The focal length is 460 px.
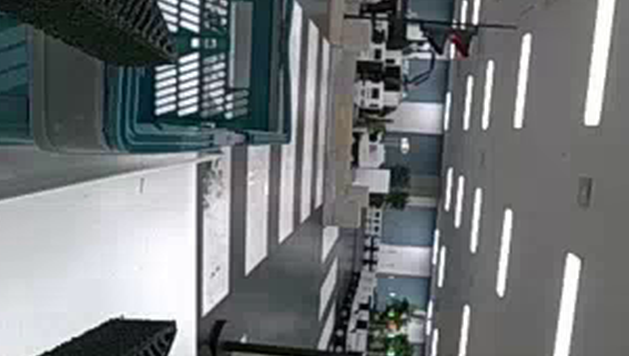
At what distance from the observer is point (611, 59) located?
353.5 cm

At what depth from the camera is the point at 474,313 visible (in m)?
7.716

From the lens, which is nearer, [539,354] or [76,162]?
[76,162]

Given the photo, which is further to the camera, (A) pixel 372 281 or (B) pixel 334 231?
(A) pixel 372 281

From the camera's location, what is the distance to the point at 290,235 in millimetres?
4682

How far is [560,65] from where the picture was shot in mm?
4658

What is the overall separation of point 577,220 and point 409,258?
7.584m

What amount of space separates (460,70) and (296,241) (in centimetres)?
702.3

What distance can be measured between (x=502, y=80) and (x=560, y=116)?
9.547 ft

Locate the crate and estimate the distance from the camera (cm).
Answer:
(124,109), 20.0 cm

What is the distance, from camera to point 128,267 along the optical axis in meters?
0.501

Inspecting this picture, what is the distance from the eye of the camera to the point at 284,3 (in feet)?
1.540

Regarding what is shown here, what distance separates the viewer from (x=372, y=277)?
37.892ft

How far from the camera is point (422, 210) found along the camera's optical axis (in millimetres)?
11289

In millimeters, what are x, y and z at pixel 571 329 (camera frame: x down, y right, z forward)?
(1339, 2260, 3799)

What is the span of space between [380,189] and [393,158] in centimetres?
139.8

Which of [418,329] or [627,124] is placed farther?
[418,329]

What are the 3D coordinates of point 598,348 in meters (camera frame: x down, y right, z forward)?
(1.316, 2.185, 3.299)
